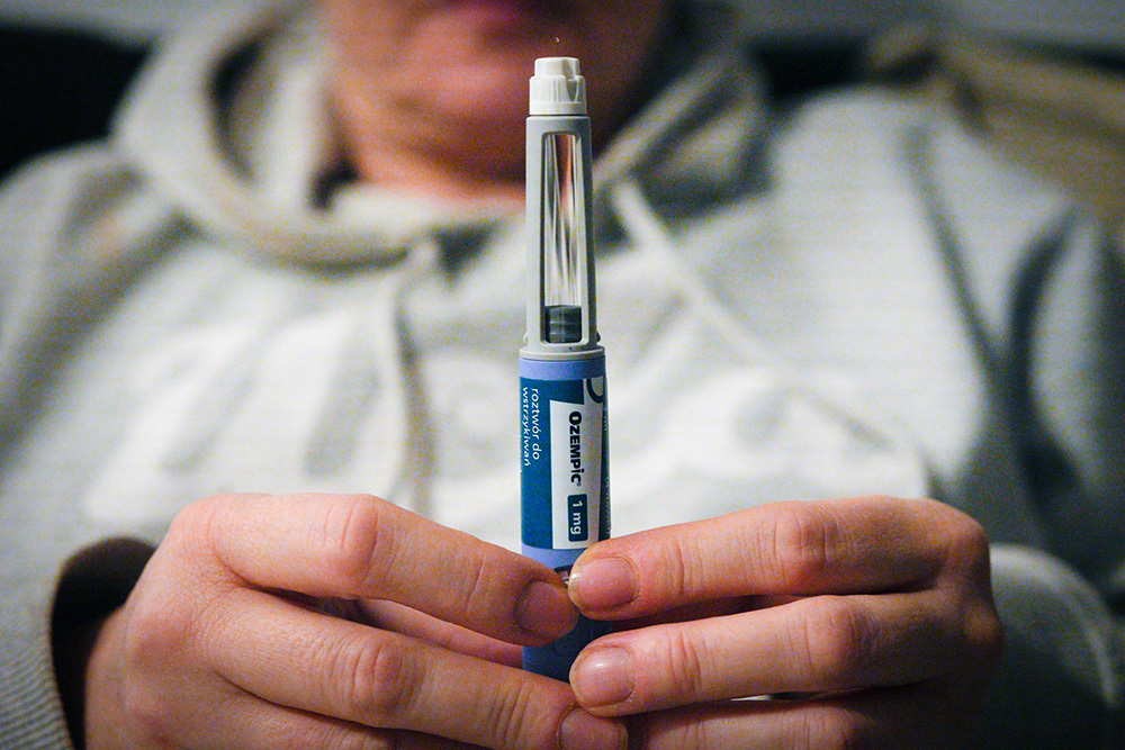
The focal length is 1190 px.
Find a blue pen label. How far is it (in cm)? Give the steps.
Position in the image: (563, 461)
Opposite edges: (563, 380), (563, 549)
Span in the image = 549 - 380 = 169 px
True span ≈ 3.3 cm
Depth = focal length * true span / span in the image = 1190 * 3.3 / 169 = 23.2 cm
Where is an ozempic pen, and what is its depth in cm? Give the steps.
Position in the image: (560, 350)
Opposite edges: (556, 57), (565, 678)
Span in the image = sqrt((565 - 556)^2 + (678 - 57)^2) = 621 px
True span ≈ 12.2 cm
Depth = focal length * true span / span in the image = 1190 * 12.2 / 621 = 23.4 cm
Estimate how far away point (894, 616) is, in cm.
24.3
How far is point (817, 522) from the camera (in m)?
0.24
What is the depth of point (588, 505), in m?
0.23
